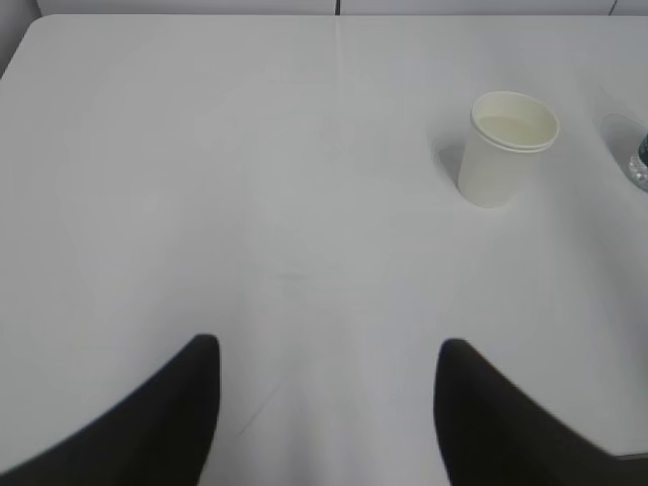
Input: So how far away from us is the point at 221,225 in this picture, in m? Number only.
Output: 0.431
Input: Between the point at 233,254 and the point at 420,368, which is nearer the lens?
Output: point at 420,368
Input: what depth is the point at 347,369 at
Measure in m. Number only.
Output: 0.351
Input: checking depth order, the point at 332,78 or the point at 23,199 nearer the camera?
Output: point at 23,199
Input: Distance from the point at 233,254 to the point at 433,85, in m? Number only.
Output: 0.321
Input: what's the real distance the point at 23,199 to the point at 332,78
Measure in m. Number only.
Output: 0.341
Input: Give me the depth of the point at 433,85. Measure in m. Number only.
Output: 0.578
